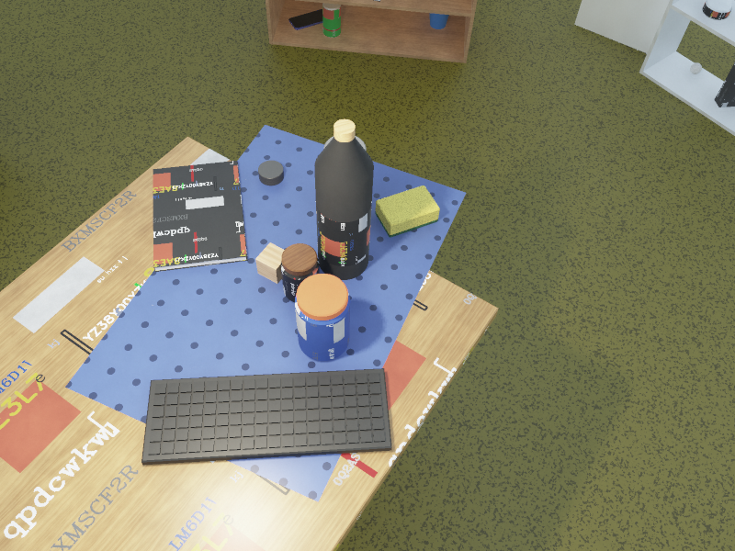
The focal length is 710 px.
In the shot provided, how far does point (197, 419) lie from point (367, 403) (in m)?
0.252

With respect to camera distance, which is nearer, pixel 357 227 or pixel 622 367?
pixel 357 227

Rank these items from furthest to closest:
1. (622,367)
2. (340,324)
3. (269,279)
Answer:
1. (622,367)
2. (269,279)
3. (340,324)

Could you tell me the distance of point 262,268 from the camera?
119.7cm

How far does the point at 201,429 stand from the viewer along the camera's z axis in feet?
3.401

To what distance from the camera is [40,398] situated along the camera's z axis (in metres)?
1.074

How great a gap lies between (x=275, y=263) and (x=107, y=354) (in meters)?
0.300

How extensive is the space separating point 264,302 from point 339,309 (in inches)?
8.23

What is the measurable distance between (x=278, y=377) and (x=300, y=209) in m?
0.352

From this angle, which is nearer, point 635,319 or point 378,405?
point 378,405

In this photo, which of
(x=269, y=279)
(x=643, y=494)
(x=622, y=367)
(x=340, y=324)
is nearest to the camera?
(x=340, y=324)

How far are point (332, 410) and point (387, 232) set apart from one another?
360 mm

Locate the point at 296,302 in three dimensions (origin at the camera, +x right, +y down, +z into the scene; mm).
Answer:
(-105, 40, 1048)

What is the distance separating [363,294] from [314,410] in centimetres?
23.1

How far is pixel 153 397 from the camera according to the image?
3.494ft

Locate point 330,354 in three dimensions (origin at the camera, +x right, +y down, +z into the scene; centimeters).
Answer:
(-5.8, 12.4, 110.6)

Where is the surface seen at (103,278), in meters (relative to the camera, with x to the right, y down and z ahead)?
(-0.447, 0.005, 1.203)

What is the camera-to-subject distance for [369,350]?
113.9 centimetres

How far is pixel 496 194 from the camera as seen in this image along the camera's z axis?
2229 millimetres

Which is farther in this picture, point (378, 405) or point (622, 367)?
point (622, 367)

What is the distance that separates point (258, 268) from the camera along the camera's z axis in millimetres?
1205

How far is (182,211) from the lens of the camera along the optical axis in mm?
1276

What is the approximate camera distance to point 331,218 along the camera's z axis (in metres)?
1.088
